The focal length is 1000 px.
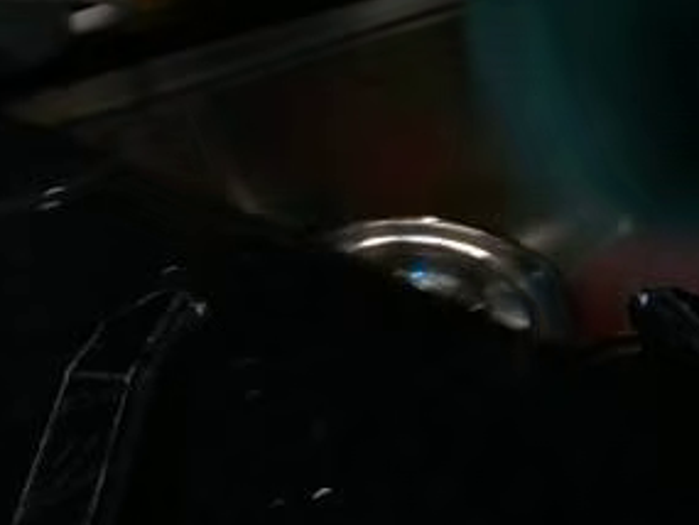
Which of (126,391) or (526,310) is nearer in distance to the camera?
(126,391)

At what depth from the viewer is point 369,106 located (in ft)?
1.996

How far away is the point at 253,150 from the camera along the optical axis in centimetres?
55.9

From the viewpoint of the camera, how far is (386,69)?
61.0cm

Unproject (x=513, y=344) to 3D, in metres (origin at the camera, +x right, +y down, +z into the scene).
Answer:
(0.036, 0.018, 0.221)

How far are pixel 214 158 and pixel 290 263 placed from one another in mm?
287

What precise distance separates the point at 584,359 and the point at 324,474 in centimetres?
6.3

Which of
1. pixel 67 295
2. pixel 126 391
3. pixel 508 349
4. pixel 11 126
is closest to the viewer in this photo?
pixel 126 391

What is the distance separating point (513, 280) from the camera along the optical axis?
570 mm

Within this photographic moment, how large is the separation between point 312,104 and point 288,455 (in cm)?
40.7

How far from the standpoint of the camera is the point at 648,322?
10.5 centimetres

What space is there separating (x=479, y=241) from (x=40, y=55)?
0.877 feet

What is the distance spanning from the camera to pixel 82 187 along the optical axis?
12.96 inches

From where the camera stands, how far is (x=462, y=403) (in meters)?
0.203

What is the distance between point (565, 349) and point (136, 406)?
5.83 inches

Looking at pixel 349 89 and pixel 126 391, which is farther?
pixel 349 89

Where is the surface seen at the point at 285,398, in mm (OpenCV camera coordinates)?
(-13, 28, 210)

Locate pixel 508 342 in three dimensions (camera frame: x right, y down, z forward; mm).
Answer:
(35, 17, 221)

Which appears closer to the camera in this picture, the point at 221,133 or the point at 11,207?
the point at 11,207

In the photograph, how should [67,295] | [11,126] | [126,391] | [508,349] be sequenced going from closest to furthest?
[126,391] < [508,349] < [67,295] < [11,126]

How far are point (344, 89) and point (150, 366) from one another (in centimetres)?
51.7

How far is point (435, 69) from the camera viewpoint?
0.634 metres

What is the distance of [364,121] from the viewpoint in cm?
60.8
